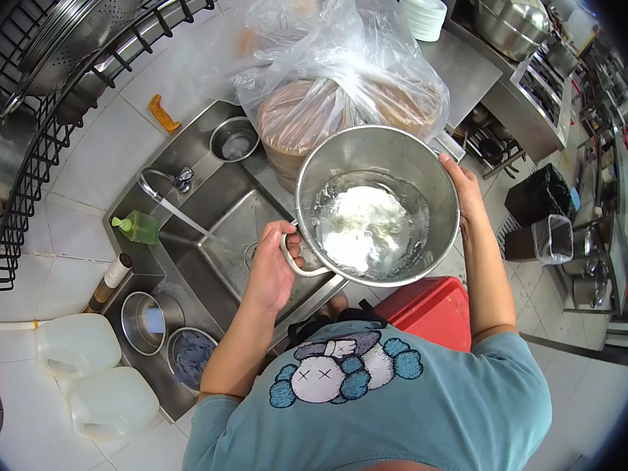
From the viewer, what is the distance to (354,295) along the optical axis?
145.9cm

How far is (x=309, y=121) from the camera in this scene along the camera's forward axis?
40.4 centimetres

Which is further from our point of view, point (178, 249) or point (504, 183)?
point (504, 183)

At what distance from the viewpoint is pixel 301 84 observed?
0.41 m

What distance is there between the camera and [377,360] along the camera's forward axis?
0.859 ft

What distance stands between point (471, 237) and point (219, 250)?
0.86m

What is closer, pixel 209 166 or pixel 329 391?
pixel 329 391

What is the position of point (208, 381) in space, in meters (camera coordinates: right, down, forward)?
(-0.172, 0.245, 0.321)

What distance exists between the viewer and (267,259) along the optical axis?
0.29 m

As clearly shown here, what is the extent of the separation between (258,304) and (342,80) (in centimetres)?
42.4

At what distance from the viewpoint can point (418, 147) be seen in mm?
374

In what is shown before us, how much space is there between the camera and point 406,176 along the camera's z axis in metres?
0.49

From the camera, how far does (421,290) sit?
0.98 meters

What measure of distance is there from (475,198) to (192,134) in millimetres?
719

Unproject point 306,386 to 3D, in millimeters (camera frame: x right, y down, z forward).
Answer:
(-6, 179, 246)

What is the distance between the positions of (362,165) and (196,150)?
0.50 m

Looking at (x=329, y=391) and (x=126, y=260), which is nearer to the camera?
(x=329, y=391)

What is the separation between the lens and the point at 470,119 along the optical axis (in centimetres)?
125.8

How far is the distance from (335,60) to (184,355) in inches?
29.85

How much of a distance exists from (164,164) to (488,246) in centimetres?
78.7

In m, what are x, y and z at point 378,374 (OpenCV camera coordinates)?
(0.078, 0.160, 0.240)

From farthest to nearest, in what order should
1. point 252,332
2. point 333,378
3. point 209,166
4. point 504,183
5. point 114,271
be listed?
1. point 504,183
2. point 209,166
3. point 114,271
4. point 252,332
5. point 333,378

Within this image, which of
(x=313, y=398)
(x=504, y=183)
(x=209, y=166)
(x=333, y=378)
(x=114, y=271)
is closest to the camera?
(x=313, y=398)
